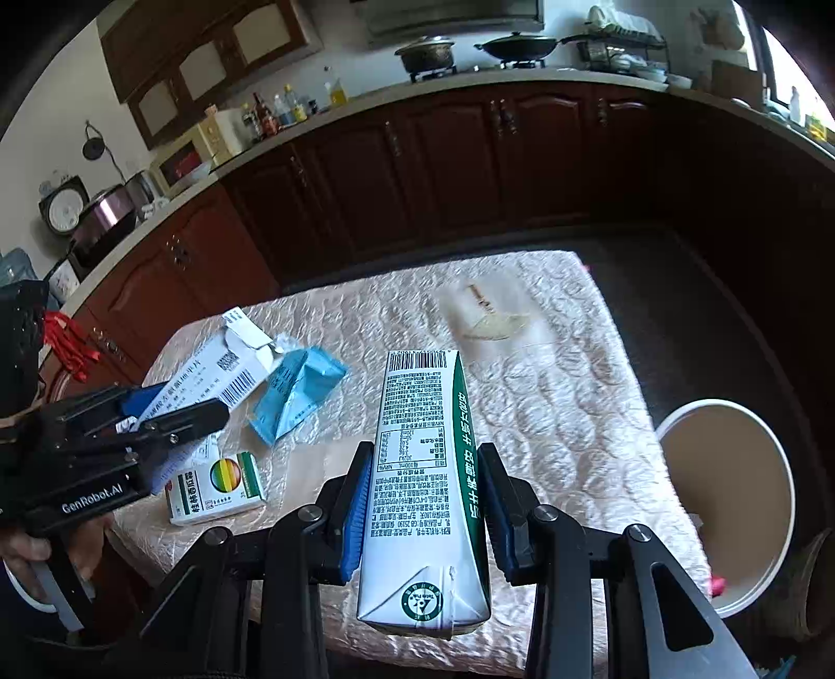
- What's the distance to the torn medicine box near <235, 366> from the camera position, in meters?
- About 0.165 m from the camera.
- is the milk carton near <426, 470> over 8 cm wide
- No.
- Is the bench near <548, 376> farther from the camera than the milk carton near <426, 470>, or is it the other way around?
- It would be the bench.
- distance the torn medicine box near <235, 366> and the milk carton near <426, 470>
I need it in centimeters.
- My estimate is 13.1 cm.
